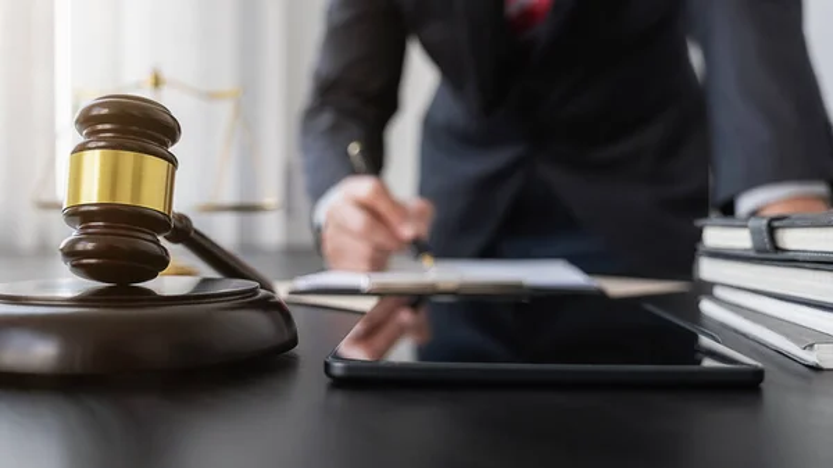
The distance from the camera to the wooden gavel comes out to 61.2 centimetres.
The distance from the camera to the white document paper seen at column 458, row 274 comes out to 96.5 centimetres.
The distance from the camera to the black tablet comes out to 65.3 centimetres.
